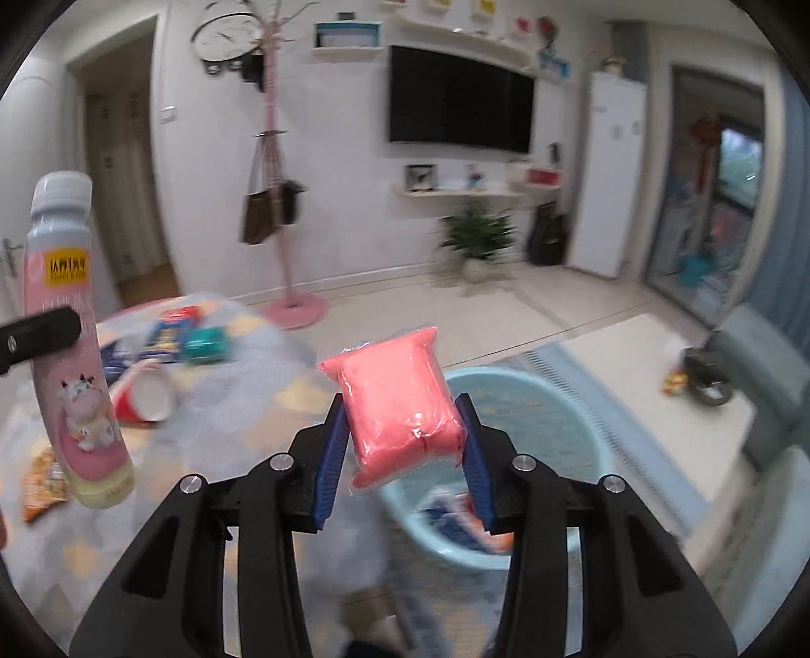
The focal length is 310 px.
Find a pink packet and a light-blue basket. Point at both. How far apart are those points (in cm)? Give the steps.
Pink packet: pixel (398, 399), depth ≈ 11.0 cm
Light-blue basket: pixel (566, 435), depth ≈ 35.6 cm
Offset across the image ≈ 24.5 cm
Depth offset = 35.6 - 11.0 = 24.6 cm
Distance = sqrt(offset across the image^2 + depth offset^2) = sqrt(24.5^2 + 24.6^2) = 34.7 cm
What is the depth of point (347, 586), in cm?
18.2
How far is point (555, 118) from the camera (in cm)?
179.4
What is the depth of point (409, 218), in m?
1.897
